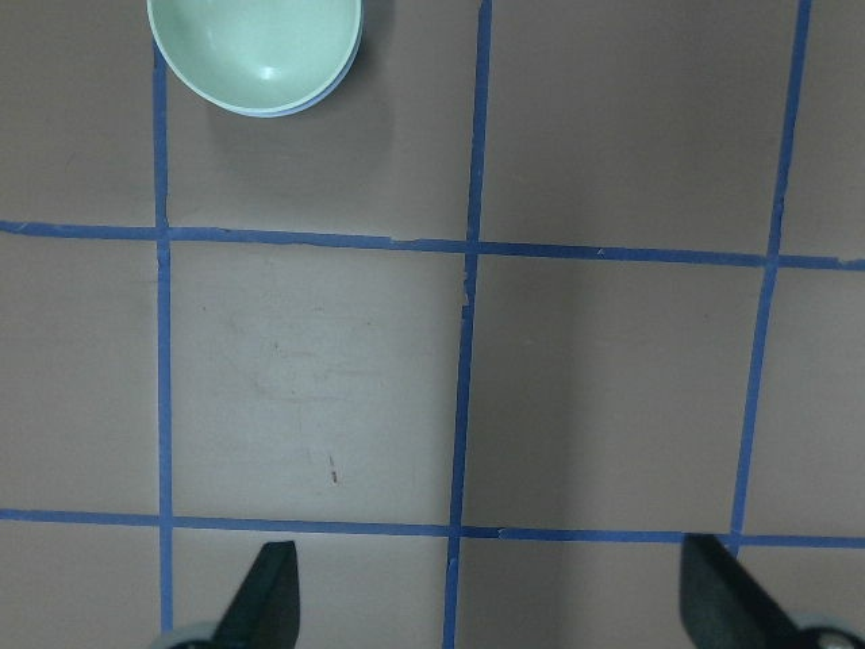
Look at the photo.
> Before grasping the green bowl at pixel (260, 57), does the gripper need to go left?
yes
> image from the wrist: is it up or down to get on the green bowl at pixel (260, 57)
up
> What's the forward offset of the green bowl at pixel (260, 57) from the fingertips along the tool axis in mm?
332
